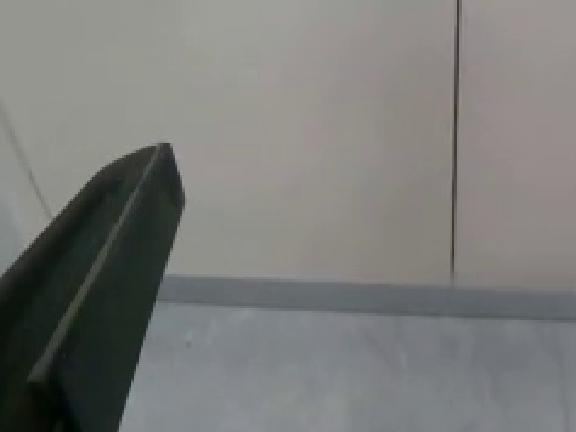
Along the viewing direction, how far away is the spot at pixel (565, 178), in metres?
It's 0.681 metres away.
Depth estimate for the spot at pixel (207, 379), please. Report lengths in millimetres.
Estimated at 933 millimetres.
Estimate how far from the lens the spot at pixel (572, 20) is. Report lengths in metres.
It's roughly 0.563 metres from the lens.
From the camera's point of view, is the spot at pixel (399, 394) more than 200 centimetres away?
No
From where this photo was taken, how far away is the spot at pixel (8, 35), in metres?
I'd estimate 0.662 metres.
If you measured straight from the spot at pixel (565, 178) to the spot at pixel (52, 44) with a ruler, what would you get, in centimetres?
Approximately 44.6 centimetres.
